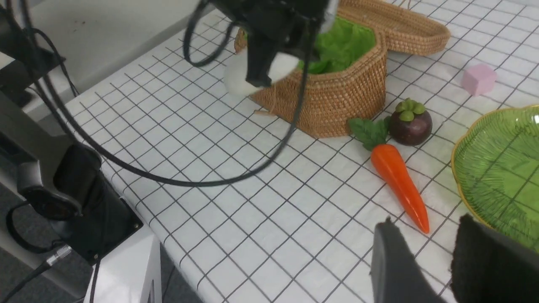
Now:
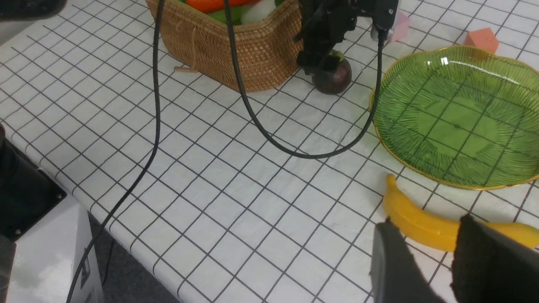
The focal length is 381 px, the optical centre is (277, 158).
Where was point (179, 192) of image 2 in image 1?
[248, 233]
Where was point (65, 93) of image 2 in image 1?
[152, 128]
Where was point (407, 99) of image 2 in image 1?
[492, 156]
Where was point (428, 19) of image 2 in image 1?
[516, 73]
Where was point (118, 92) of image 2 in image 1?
[200, 130]
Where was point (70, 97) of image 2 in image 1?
[156, 131]
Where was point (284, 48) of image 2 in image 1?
[362, 97]
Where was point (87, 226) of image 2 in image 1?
[157, 257]
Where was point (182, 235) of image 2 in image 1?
[248, 279]
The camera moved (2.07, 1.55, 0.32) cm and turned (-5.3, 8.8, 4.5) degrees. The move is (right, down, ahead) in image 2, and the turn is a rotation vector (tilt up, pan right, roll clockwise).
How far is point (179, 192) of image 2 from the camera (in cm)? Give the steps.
Same point in image 1: (248, 233)
Lens distortion: small
With the camera's turn undone = (248, 233) rotated by (5.3, -8.8, -4.5) degrees = (194, 203)
Disparity in x = 194 - 179 = 15 px
Pixels from centre = 194 - 277 = -83 px
Depth = (focal length · move right - pixels from centre · move ahead) / disparity = (381 · 2.07 - (-83) · 0.32) / 15 = (788.67 - (-26.56)) / 15 = 815.23 / 15 = 54.3 cm
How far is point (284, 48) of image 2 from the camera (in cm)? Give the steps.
Same point in image 1: (362, 97)
Lens distortion: small
With the camera's turn undone = (362, 97) rotated by (5.3, -8.8, -4.5) degrees = (297, 58)
Disparity in x = 297 - 284 = 13 px
Pixels from centre = 297 - 277 = 20 px
Depth = (focal length · move right - pixels from centre · move ahead) / disparity = (381 · 2.07 - 20 · 0.32) / 13 = (788.67 - 6.4) / 13 = 782.27 / 13 = 60.2 cm
